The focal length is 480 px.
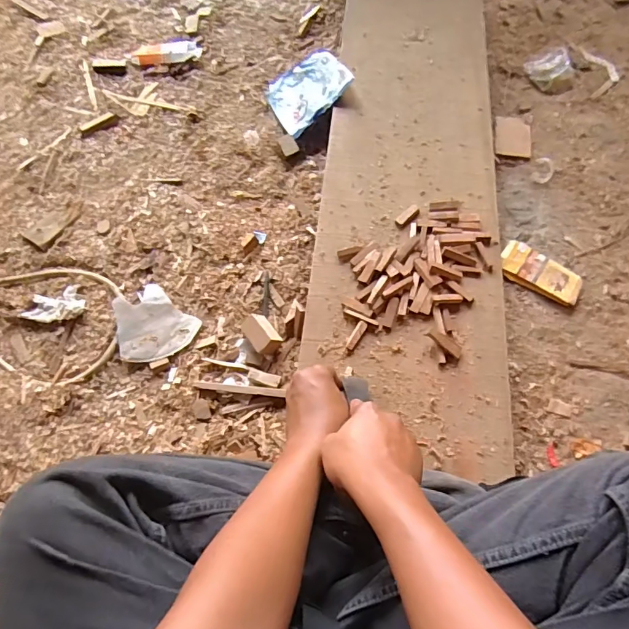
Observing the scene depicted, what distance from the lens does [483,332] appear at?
65.6cm

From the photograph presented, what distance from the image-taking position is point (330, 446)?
437 millimetres

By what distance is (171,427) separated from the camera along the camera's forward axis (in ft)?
2.19

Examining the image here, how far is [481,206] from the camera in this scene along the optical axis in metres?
0.74

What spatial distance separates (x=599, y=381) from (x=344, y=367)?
1.161 ft

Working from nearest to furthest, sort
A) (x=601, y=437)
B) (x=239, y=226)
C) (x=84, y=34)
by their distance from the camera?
1. (x=601, y=437)
2. (x=239, y=226)
3. (x=84, y=34)

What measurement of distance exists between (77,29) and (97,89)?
190 millimetres

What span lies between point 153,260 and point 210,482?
449mm

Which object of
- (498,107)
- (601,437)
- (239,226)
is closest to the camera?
(601,437)

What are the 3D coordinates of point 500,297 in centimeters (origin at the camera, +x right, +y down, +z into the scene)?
(26.4, -2.4, 67.5)

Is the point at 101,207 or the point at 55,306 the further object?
the point at 101,207

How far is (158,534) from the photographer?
1.295 feet

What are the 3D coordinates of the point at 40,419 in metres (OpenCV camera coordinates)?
(-0.386, 0.148, 0.672)

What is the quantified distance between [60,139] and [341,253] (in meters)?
0.62

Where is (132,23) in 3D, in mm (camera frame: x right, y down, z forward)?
(-407, -649, 1062)

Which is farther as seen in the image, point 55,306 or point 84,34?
point 84,34

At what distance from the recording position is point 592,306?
70.9 centimetres

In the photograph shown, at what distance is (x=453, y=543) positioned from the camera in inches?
12.73

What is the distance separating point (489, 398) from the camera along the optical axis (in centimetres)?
61.6

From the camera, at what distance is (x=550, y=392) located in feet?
2.14

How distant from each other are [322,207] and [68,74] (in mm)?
653

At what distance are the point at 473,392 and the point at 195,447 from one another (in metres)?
0.38

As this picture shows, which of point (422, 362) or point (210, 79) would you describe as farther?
point (210, 79)
